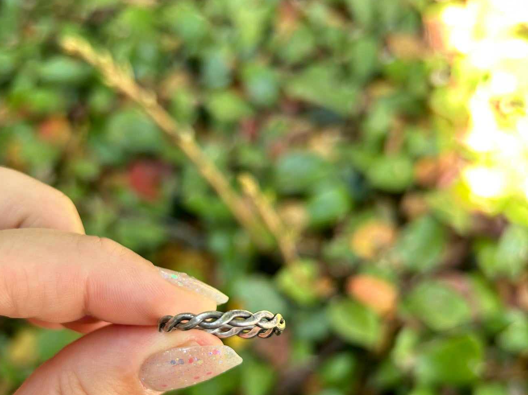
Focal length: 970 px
Looking at this photo, what's the depth of the thin branch at (171, 130)?
53.3 centimeters

Estimate the camera's range to the point at (506, 183).
52.1 centimeters

The point at (152, 66) is how far from the camera?
63.5 centimeters

camera distance: the point at (225, 272) less than the point at (85, 29)? Reply YES or NO.
YES

